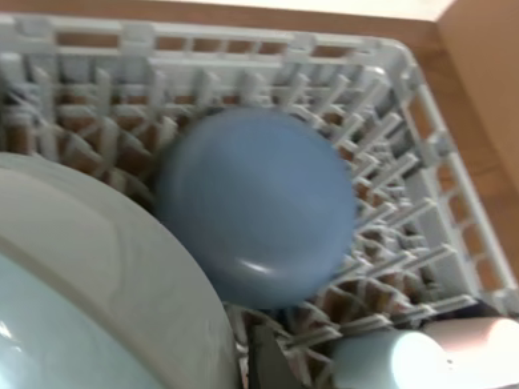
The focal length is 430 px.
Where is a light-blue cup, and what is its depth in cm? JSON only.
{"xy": [254, 192], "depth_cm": 37.5}
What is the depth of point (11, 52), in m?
0.396
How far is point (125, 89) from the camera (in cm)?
47.9
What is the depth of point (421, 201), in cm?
51.6
